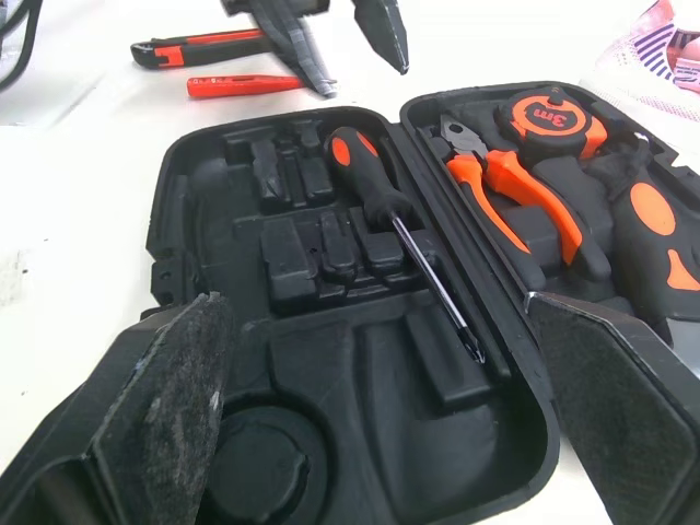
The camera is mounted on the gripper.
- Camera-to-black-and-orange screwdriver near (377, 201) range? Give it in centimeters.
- 23.0 cm
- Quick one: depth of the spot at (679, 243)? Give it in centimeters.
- 19.3 cm
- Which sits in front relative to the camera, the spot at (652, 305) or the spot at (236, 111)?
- the spot at (652, 305)
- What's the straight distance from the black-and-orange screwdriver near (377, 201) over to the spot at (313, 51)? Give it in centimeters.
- 8.2 cm
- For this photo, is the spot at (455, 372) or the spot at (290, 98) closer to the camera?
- the spot at (455, 372)
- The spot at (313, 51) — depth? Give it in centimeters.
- 21.5 cm
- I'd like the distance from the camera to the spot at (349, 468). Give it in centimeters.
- 14.5 cm
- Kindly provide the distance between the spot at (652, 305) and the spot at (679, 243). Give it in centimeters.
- 3.8 cm
